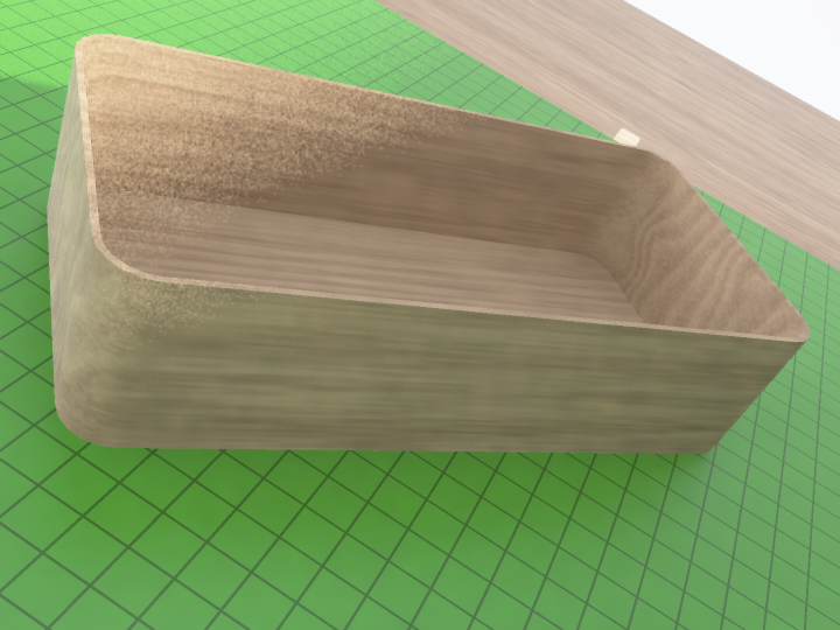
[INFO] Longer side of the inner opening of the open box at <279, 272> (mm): 237
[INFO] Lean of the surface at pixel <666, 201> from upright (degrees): 0
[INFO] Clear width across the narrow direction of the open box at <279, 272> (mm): 113
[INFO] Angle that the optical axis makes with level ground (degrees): 35
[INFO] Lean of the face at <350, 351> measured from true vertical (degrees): 0
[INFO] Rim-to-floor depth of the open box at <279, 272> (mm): 57
